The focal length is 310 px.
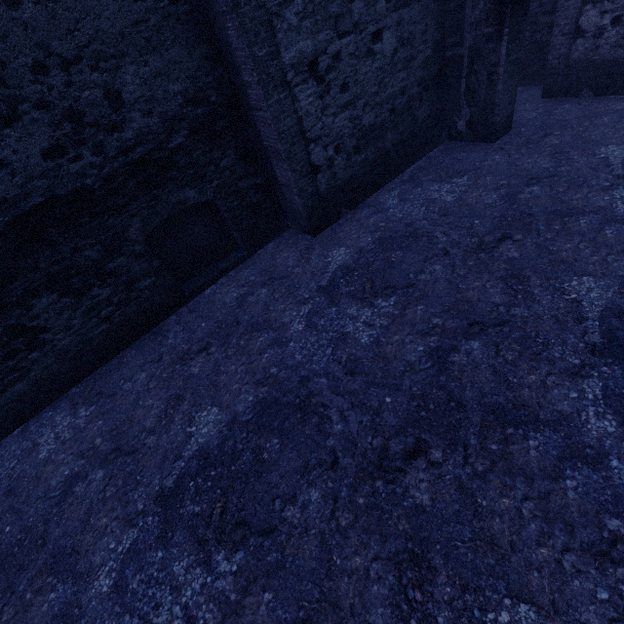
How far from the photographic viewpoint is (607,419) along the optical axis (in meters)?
2.63

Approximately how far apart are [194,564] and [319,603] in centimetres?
121

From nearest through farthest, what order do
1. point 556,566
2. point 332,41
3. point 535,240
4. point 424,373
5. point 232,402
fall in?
point 556,566, point 424,373, point 232,402, point 535,240, point 332,41

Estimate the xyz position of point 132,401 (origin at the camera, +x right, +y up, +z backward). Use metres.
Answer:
(-2.60, -1.29, -4.51)

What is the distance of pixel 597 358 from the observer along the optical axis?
9.80ft

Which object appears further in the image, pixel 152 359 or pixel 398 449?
pixel 152 359

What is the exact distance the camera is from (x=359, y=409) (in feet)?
11.0

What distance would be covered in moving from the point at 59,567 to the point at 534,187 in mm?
7925

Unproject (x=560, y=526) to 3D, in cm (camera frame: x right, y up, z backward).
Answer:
(181, -157, -228)

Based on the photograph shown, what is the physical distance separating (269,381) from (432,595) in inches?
99.3

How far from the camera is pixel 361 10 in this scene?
4730 mm

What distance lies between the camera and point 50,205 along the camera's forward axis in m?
4.03

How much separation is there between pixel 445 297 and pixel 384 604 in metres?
3.16

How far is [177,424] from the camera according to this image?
3.97 metres

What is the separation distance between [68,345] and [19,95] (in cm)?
328

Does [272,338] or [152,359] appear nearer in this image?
[272,338]

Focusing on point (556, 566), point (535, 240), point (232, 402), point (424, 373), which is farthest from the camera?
point (535, 240)

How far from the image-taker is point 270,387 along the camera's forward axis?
3926 mm

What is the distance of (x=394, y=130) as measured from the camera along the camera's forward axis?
611 cm

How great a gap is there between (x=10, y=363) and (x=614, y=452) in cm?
700

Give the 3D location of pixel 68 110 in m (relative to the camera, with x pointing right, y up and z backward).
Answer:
(-2.95, 2.44, -3.78)

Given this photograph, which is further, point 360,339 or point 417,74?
point 417,74

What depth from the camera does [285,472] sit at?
3150mm
